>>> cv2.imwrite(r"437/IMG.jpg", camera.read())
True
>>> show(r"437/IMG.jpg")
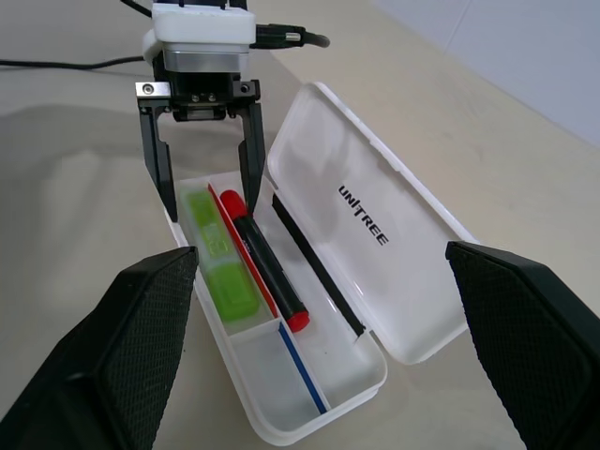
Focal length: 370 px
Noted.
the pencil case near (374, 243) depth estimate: 26.9 cm
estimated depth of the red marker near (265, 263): 26.4 cm
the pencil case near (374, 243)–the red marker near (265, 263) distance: 8.0 cm
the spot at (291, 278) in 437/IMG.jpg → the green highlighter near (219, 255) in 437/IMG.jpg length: 5.5 cm
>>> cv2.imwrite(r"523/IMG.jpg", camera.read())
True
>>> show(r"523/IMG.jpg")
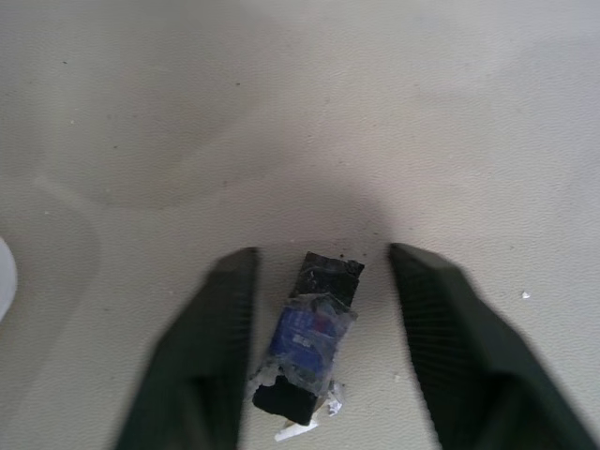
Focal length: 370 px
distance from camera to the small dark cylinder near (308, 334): 9.1 cm
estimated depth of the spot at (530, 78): 12.1 cm
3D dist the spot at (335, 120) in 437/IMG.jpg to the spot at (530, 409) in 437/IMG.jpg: 23.7 cm
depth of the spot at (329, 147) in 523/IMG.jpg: 11.2 cm
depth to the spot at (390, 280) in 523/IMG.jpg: 10.7 cm
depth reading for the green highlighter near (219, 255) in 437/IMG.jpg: 26.9 cm
